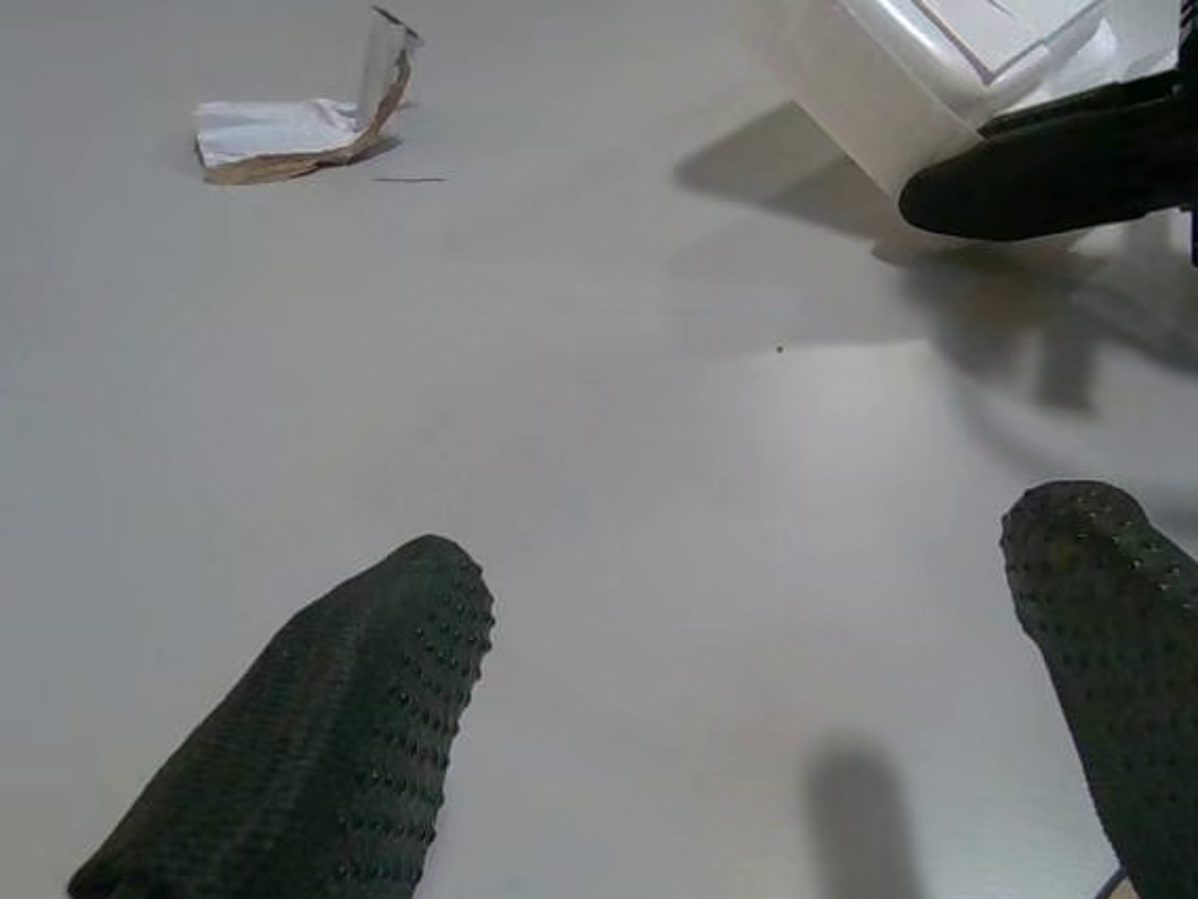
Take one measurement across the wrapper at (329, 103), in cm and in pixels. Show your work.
Actual span ≈ 7.7 cm
Edges: (203, 174), (414, 56)
Span in pixels = √((414 − 203)² + (174 − 56)²) = 242 px
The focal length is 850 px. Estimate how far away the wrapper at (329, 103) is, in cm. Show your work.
Depth = focal length × actual span / span in pixels = 850 × 7.7 / 242 = 27.0 cm
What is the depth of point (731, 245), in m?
0.239
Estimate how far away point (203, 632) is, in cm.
15.4
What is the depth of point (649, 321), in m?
0.216
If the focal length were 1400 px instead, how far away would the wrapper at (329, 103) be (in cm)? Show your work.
Depth = focal length × actual span / span in pixels = 1400 × 7.7 / 242 = 44.5 cm
